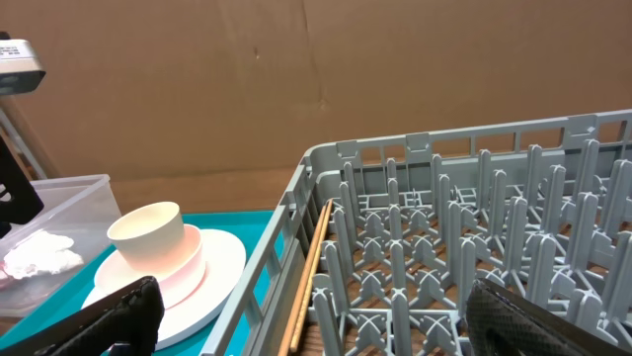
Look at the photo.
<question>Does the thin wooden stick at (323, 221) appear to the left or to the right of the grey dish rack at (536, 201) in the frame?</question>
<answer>Left</answer>
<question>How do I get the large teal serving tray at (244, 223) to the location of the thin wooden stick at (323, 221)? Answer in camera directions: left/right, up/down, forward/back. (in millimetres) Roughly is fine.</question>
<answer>119mm to the right, 14mm up, 69mm back</answer>
